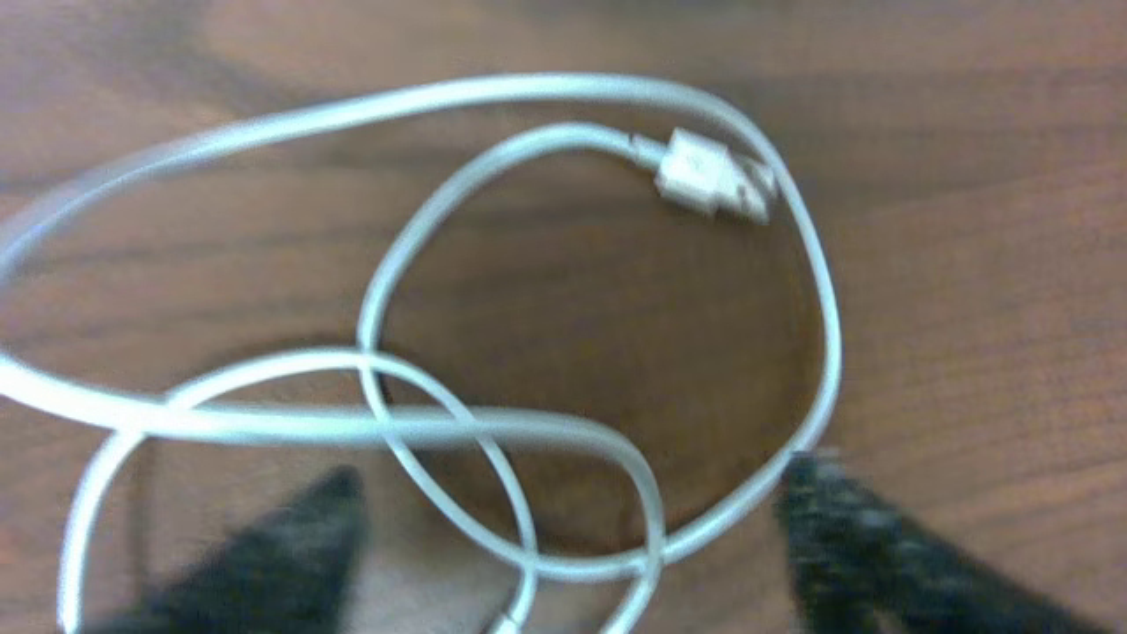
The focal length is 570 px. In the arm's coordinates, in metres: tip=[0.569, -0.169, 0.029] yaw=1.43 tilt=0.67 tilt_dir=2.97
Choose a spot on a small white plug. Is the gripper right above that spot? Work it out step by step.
Small white plug: pixel (710, 178)
Going straight down, the gripper lands at: (554, 507)
Offset right in the image ≈ 0.037 m
Offset up in the image ≈ 0.076 m
Image right, in the arm's axes = (cos(yaw), sin(yaw)) = (cos(1.43), sin(1.43)) = (0.140, 0.990)
Image up, in the arm's axes = (-sin(yaw), cos(yaw)) = (-0.990, 0.140)
Move = offset right × image right + offset up × image up = 0.037 × (0.140, 0.990) + 0.076 × (-0.990, 0.140) = (-0.070, 0.047) m
Goal = tip + move = (0.569, -0.169) + (-0.070, 0.047) = (0.499, -0.122) m
Length of the move = √((-0.070)² + 0.047²) = 0.084 m
Lined up (within 0.02 m)? 0.084 ≥ 0.02, so no
